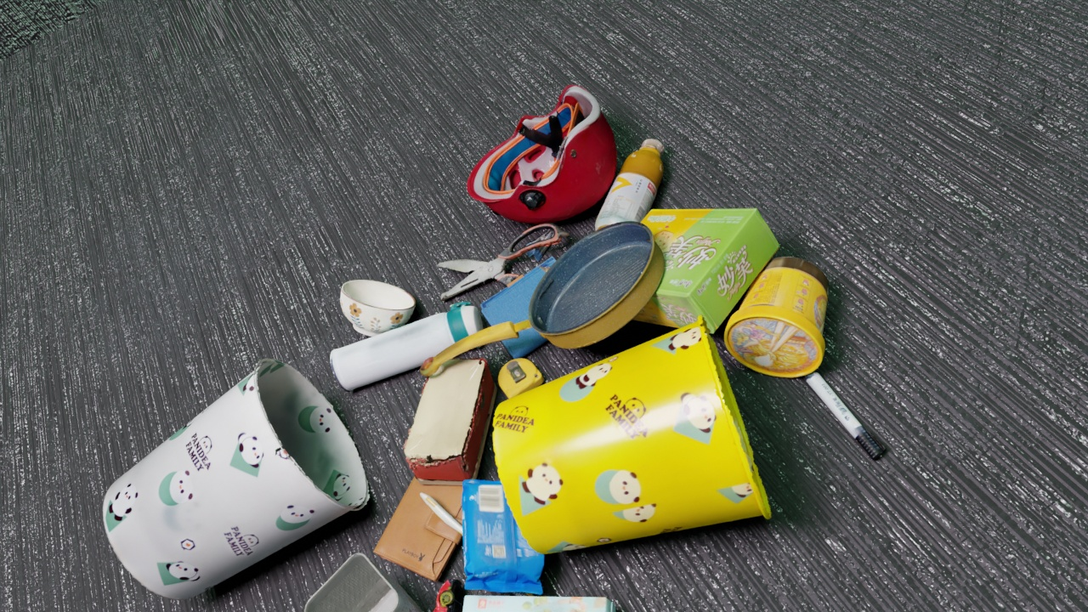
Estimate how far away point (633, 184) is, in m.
1.159
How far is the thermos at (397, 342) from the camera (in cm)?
114.9
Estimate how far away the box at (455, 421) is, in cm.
103.2
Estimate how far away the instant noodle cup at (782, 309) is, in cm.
97.5
